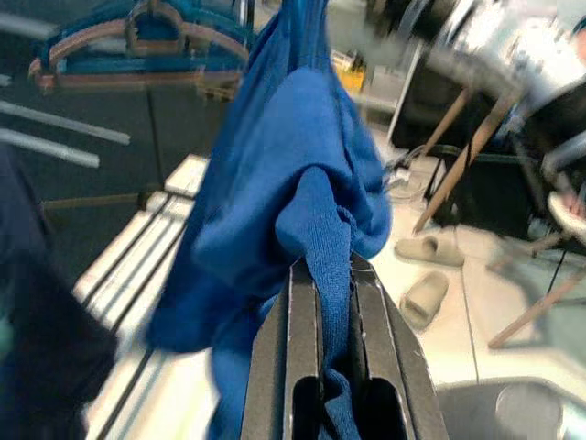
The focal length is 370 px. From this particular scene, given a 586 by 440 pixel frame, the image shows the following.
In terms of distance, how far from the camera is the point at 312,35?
0.569 ft

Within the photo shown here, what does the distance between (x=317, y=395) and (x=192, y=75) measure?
648mm

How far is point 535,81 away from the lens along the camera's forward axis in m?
0.256

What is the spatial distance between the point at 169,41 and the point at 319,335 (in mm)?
621

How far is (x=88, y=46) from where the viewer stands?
0.529 meters

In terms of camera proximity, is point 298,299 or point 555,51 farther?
point 555,51

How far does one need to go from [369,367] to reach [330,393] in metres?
0.012

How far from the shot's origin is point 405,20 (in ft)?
0.875

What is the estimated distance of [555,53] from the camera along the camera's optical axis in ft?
0.811

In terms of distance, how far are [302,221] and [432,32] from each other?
0.784ft

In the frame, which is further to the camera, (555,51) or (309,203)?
(555,51)

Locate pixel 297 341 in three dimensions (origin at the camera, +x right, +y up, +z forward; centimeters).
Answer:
(0.1, -2.3, 6.8)

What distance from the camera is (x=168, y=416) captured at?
0.813 meters

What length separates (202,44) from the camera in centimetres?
60.2

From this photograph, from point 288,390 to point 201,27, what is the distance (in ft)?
2.104

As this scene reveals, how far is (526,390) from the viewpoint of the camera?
30.2 centimetres

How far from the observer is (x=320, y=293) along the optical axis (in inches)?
3.05

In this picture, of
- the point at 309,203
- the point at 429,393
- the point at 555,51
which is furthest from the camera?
the point at 555,51

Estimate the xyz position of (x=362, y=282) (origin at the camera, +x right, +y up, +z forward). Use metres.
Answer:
(0.015, -0.014, 0.079)

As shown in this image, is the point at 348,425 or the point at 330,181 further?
the point at 330,181

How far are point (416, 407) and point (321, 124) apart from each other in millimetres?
83

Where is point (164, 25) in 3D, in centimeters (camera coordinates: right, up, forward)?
(-19.7, 29.3, 56.1)

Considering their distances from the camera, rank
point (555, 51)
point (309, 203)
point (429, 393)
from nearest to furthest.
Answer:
point (429, 393)
point (309, 203)
point (555, 51)
